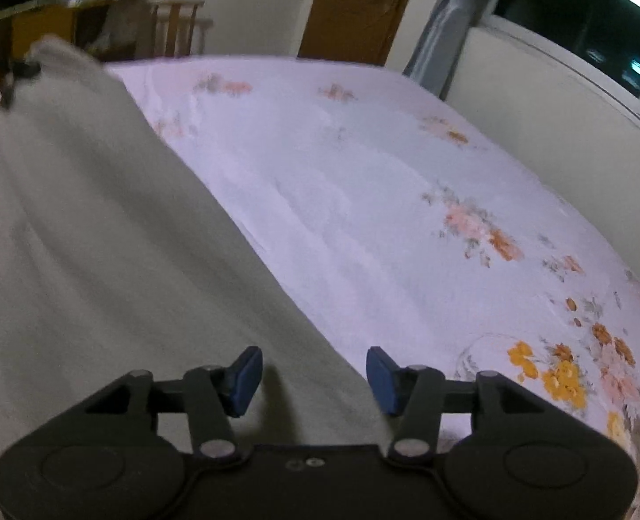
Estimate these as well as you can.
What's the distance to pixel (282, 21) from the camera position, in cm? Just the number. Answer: 177.7
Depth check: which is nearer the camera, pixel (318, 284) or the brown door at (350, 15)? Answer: pixel (318, 284)
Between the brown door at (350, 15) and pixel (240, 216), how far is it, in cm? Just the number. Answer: 185.2
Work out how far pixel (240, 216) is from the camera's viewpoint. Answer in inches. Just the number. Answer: 11.2
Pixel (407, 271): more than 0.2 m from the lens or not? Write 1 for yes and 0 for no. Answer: 1
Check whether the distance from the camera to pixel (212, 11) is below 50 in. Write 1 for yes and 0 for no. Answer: 0
